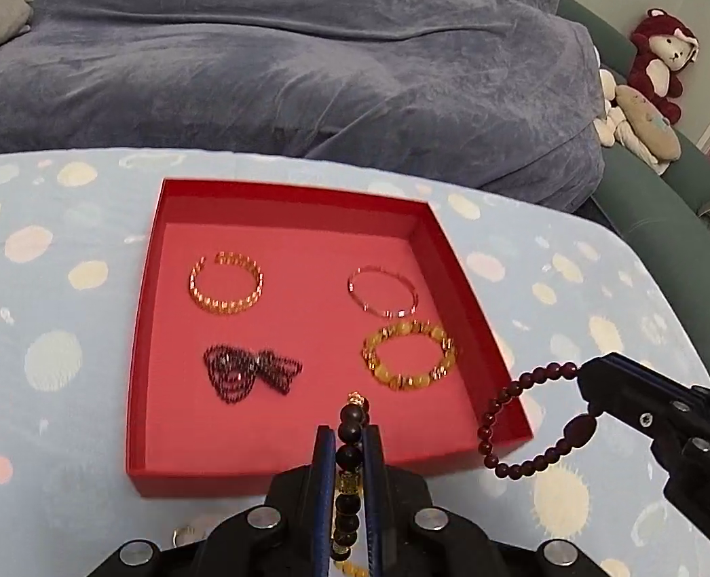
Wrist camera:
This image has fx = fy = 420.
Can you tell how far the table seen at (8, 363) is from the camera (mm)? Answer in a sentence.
It's about 214mm away.
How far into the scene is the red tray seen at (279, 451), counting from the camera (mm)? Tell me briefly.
Close to 241mm.
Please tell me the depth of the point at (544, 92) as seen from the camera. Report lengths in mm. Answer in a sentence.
Its depth is about 1117mm.
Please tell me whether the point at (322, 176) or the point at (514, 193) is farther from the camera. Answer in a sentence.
The point at (514, 193) is further away.
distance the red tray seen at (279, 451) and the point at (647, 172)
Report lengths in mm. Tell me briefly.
Just about 1651mm.
